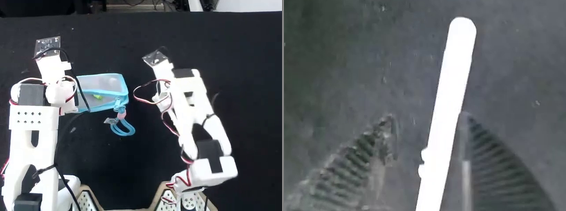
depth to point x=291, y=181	18.1 centimeters
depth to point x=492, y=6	14.1 centimeters
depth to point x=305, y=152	17.3 centimeters
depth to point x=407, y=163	17.7 centimeters
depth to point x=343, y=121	16.5 centimeters
